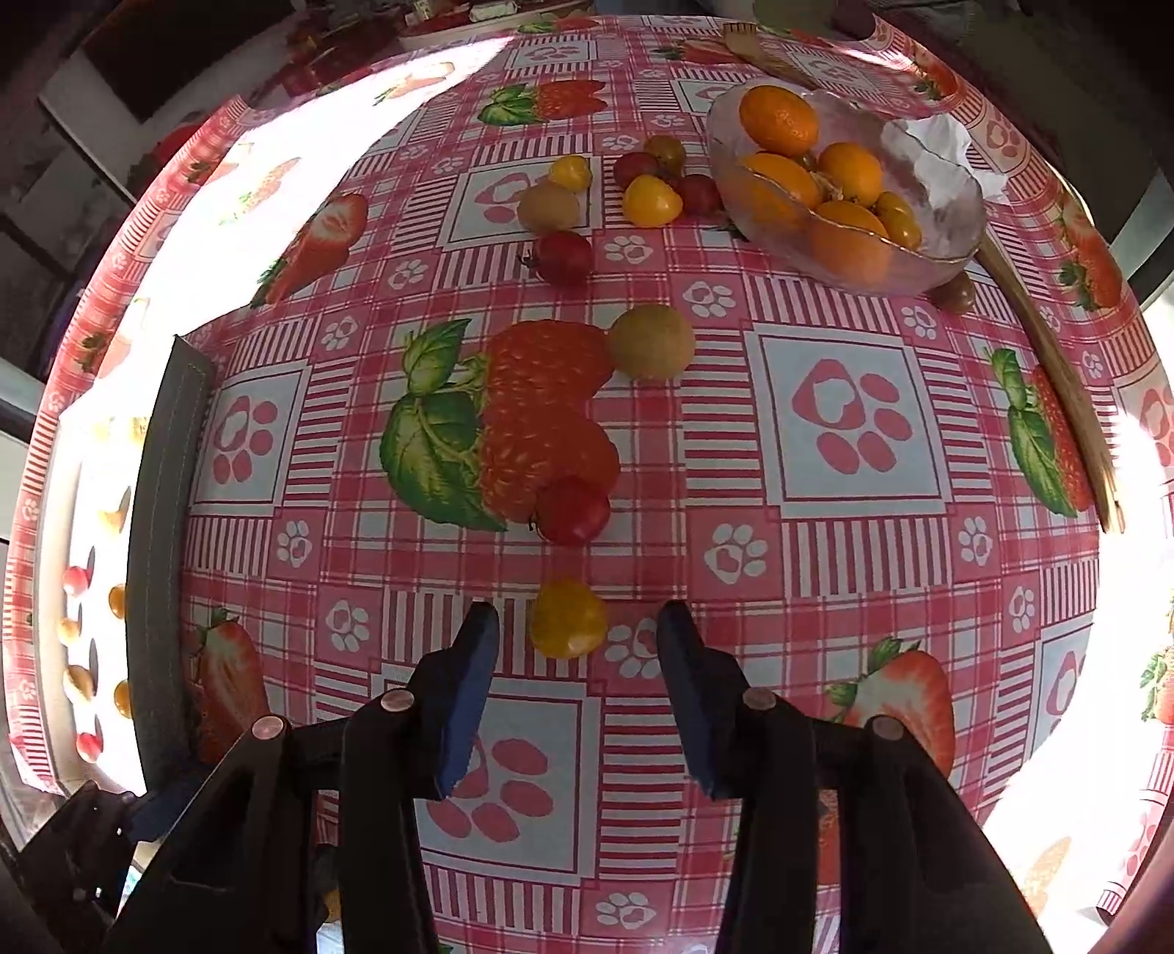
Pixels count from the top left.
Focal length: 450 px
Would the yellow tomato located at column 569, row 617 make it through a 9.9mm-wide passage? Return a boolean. False
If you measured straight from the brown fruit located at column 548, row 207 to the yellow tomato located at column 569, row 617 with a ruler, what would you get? 153mm
